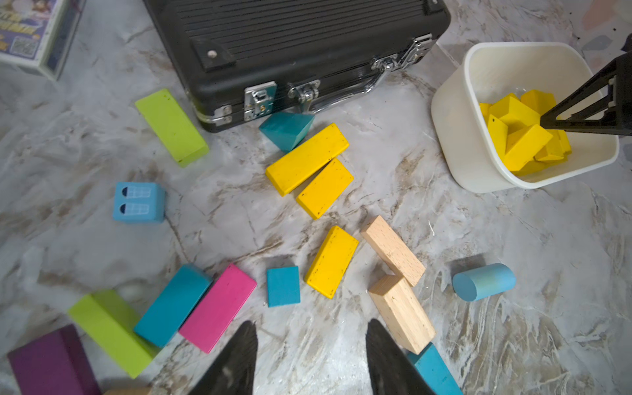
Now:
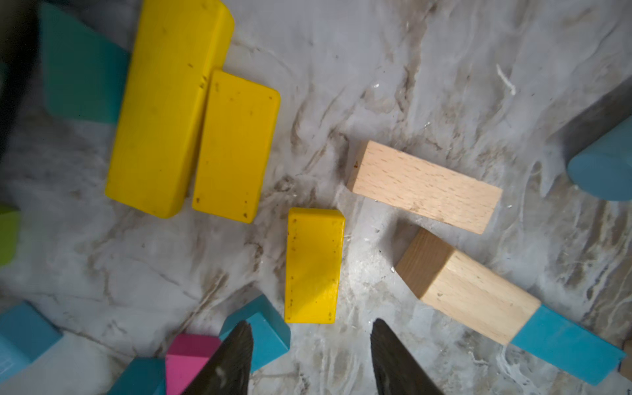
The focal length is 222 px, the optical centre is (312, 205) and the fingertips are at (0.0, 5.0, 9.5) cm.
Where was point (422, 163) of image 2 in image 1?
[397, 237]
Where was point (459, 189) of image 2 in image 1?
[409, 257]
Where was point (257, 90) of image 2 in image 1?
[347, 172]
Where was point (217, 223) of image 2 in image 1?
[294, 213]
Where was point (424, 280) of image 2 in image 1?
[386, 289]
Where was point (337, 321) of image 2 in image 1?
[326, 310]
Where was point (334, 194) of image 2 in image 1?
[353, 232]
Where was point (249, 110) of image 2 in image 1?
[340, 176]
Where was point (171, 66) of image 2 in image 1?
[323, 147]
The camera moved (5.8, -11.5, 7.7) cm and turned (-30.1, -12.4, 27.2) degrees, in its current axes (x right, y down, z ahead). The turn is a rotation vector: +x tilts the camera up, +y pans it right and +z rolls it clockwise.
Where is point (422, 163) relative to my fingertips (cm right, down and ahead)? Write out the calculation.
In image 1: (397, 237)
Lens distortion: small
Without the rotation = (397, 237) rotated by (30.1, 12.4, -27.2) degrees = (448, 46)
Shift in y = 46 - 163 = -117 px
Pixels from centre = 46 - 205 = -159 px
Depth = (focal length · move down - pixels from centre · move ahead) / shift = (222 · (-11.5) - (-159) · 7.7) / (-117) = (-2553 - (-1224.3)) / (-117) = -1328.7 / (-117) = 11.4 cm
Right of the camera ≈ 5.7 cm
Down from the camera ≈ -2.0 cm
From the fingertips = (right, down, depth) - fingertips = (5.7, -2.0, 11.4) - (0.0, 5.0, 9.5) = (5.7, -7.0, 1.9) cm
Between the fingers? no
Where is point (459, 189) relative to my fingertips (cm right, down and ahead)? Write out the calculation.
In image 1: (409, 257)
Lens distortion: small
Without the rotation = (409, 257) rotated by (30.1, 12.4, -27.2) degrees = (469, 64)
Shift in y = 64 - 189 = -125 px
Pixels from centre = 64 - 205 = -141 px
Depth = (focal length · move down - pixels from centre · move ahead) / shift = (222 · (-11.5) - (-141) · 7.7) / (-125) = (-2553 - (-1085.7)) / (-125) = -1467.3 / (-125) = 11.7 cm
Right of the camera = (x - centre x) · depth / focal length = (459 - 312) · 11.7 / 222 = 7.7 cm
Down from the camera = (y - centre y) · depth / focal length = (189 - 205) · 11.7 / 222 = -0.8 cm
From the fingertips = (right, down, depth) - fingertips = (7.7, -0.8, 11.7) - (0.0, 5.0, 9.5) = (7.7, -5.8, 2.2) cm
Between the fingers? no
